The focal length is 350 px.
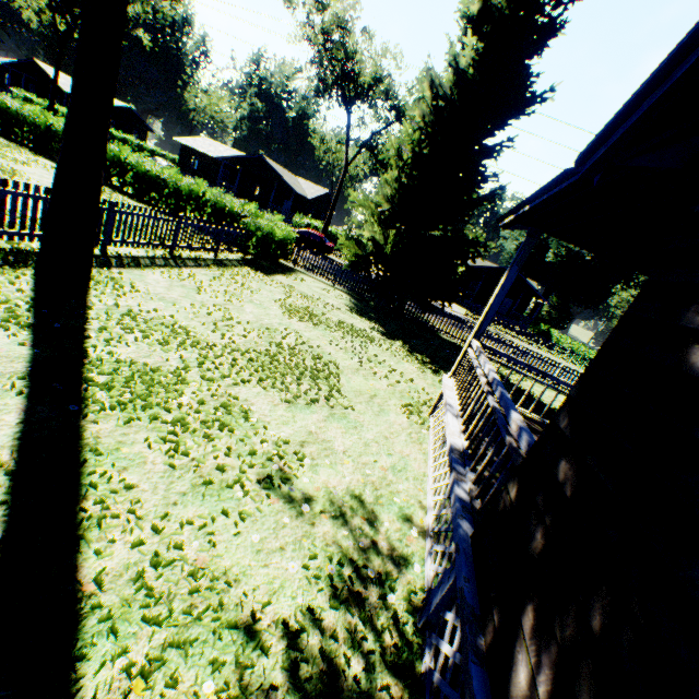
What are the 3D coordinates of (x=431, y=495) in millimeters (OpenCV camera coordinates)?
(1232, 2179, 5223)

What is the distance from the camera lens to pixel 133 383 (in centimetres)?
492

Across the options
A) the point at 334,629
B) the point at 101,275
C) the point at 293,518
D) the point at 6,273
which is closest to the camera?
the point at 334,629

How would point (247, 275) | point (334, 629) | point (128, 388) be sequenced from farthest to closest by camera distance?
point (247, 275), point (128, 388), point (334, 629)

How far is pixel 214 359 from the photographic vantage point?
21.3ft

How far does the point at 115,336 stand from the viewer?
585cm

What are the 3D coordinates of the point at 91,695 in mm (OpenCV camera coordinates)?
(-1578, 2111, 2135)

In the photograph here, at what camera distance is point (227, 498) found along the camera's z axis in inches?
151

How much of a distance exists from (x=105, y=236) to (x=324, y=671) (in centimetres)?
1040

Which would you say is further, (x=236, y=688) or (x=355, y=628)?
(x=355, y=628)

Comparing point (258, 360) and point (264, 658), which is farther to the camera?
point (258, 360)

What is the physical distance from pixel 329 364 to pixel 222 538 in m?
5.46

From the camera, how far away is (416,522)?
4699 mm

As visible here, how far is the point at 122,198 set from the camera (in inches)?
688

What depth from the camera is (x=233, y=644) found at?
265 centimetres

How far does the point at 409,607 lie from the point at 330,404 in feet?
12.2

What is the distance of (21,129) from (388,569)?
2927 centimetres

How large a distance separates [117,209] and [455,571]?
10804 mm

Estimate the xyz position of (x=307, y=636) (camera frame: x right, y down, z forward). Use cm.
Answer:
(-35, 238, 290)

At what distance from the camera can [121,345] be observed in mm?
5691

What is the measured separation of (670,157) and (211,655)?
16.8 feet

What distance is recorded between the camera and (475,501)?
12.0ft

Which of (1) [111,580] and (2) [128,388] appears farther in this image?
(2) [128,388]
